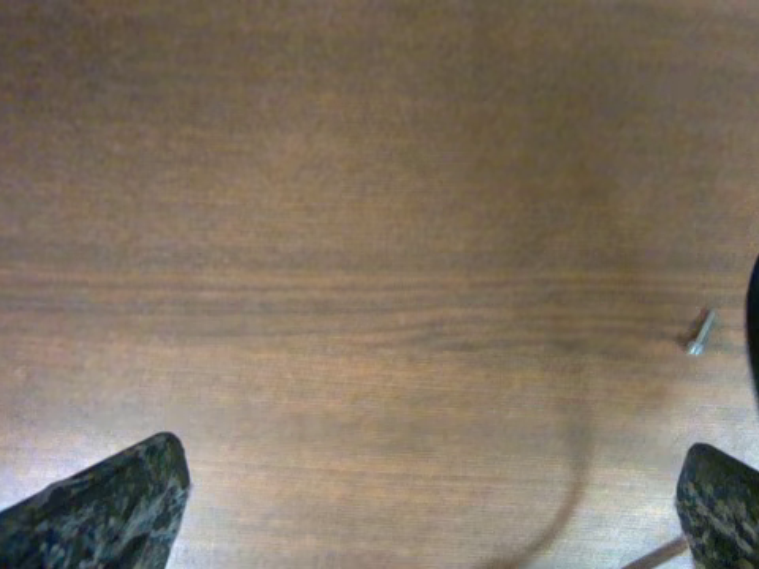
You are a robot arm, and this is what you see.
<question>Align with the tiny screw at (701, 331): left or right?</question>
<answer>Right</answer>
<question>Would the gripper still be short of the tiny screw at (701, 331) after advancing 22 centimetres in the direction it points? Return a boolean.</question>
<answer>False</answer>
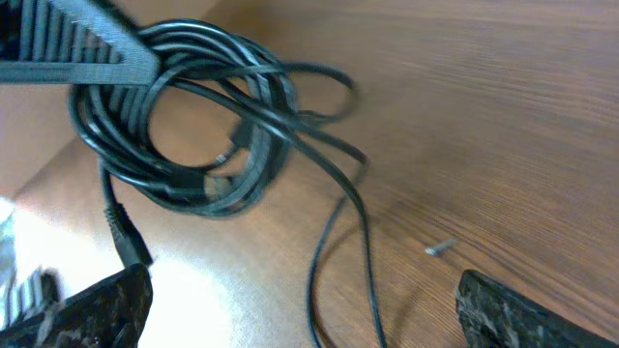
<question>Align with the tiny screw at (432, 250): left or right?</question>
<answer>Right</answer>
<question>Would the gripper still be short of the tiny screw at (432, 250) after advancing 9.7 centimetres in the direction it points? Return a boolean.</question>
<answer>True</answer>
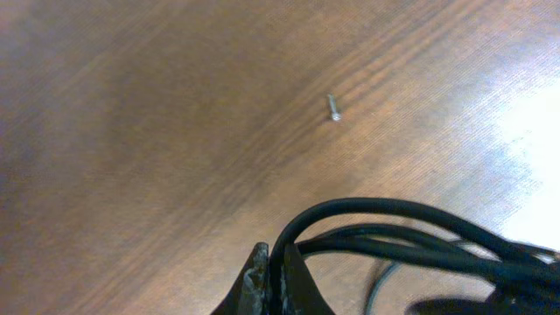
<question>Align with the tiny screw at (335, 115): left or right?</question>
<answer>Right</answer>
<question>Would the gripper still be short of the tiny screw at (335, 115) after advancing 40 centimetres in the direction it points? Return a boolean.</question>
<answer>False</answer>
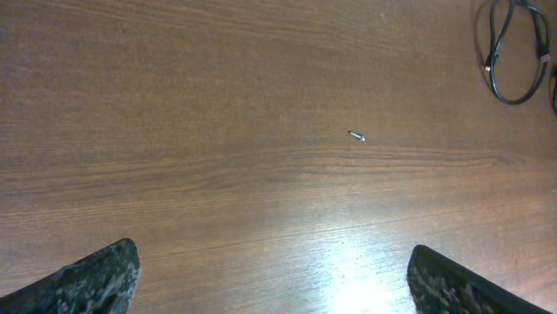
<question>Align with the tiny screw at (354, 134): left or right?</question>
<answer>Right</answer>
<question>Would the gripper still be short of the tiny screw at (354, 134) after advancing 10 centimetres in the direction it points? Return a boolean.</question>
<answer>True</answer>
